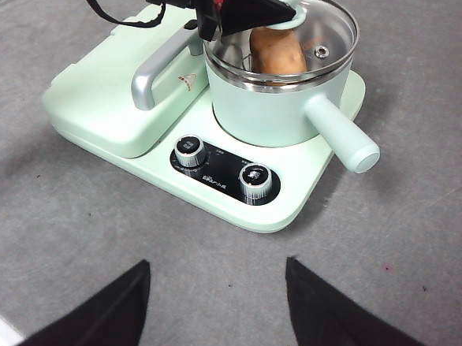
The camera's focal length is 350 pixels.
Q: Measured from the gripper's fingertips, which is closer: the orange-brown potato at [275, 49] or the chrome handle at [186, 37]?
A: the orange-brown potato
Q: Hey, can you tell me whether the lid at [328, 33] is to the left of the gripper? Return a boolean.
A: false
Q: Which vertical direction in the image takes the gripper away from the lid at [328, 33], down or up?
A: down
